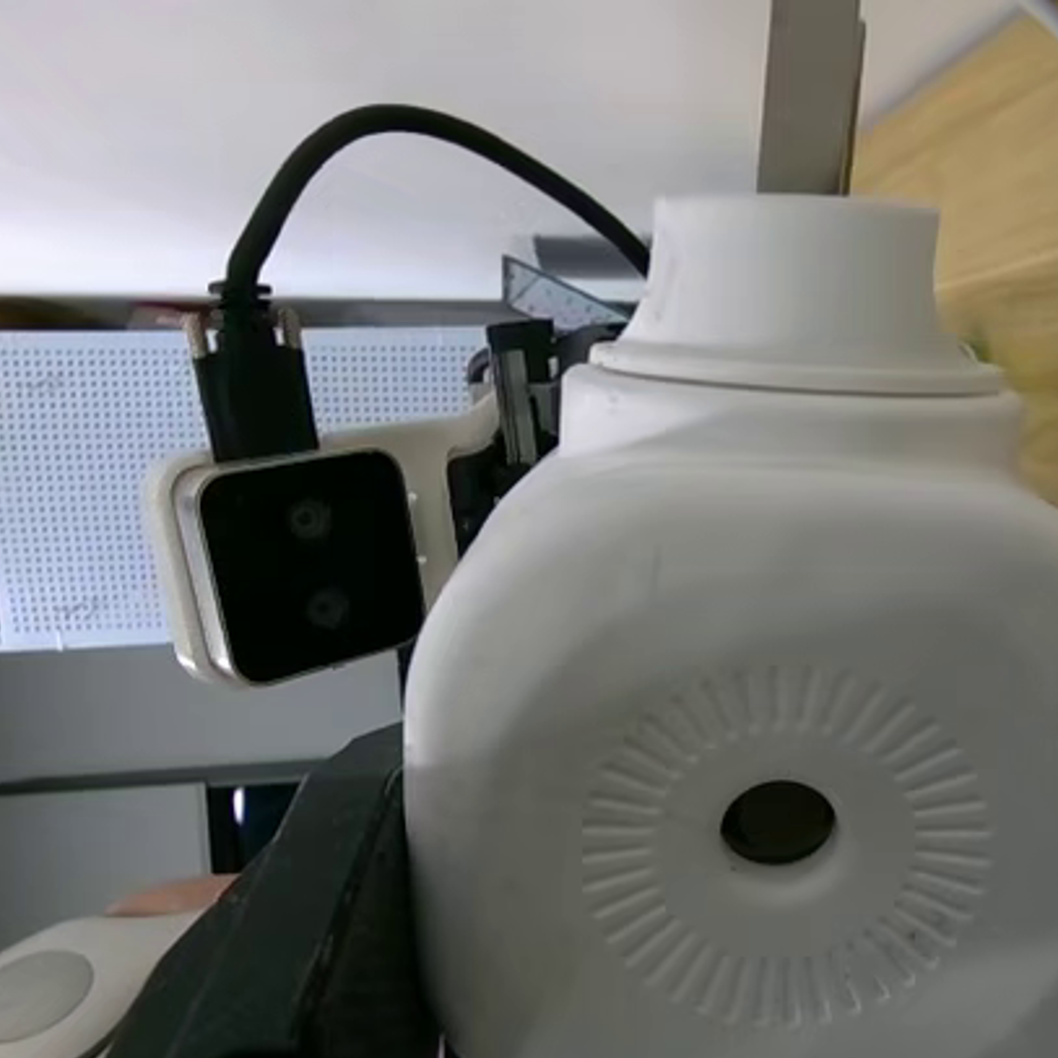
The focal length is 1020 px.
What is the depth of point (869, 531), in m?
0.068
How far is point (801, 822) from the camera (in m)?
0.078
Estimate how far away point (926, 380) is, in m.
0.073
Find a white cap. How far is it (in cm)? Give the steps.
Pixel: (778, 292)
Endpoints: (795, 387), (806, 195)
Apparent size = √((806 - 795)² + (387 - 195)²) = 192 px
Real size ≈ 1.3 cm
Depth = focal length · real size / apparent size = 1020 · 1.3 / 192 = 6.9 cm
